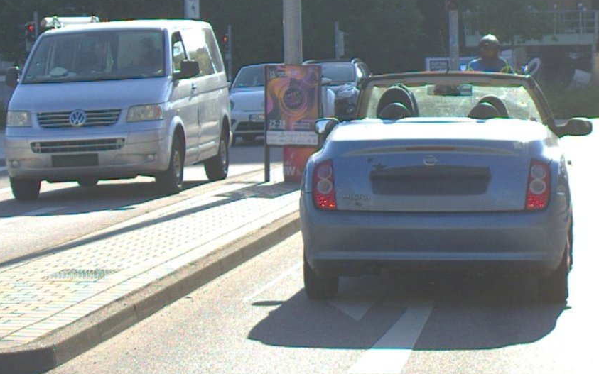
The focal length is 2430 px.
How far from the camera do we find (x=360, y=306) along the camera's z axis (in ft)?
48.9

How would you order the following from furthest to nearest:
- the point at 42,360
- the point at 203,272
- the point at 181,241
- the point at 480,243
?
the point at 181,241, the point at 203,272, the point at 480,243, the point at 42,360

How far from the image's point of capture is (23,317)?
42.8 ft

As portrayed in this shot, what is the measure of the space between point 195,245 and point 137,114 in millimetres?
8654

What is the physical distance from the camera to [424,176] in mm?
14346

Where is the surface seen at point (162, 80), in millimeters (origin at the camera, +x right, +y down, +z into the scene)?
(-1512, -1167, 26821)

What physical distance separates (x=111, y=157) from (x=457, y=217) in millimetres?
12524

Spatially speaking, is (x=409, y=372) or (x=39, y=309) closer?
(x=409, y=372)

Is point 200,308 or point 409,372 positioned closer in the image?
point 409,372

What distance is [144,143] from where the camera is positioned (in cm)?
2626

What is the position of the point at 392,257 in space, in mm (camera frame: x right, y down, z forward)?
(543, 412, 14286)

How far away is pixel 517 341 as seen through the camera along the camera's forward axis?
43.4ft

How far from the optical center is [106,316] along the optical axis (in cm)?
1317

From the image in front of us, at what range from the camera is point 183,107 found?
1045 inches

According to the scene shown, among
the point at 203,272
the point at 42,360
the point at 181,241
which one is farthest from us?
the point at 181,241

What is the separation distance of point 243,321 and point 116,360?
1.92 meters

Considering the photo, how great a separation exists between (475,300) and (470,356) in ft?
9.07

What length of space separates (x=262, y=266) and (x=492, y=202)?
3793mm

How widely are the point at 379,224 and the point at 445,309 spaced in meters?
0.80

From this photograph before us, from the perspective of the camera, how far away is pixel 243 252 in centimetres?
1735

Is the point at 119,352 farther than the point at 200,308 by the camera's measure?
No

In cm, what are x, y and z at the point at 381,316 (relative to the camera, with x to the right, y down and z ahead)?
(48, 75, 1436)

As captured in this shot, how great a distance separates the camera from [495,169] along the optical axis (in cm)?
1427
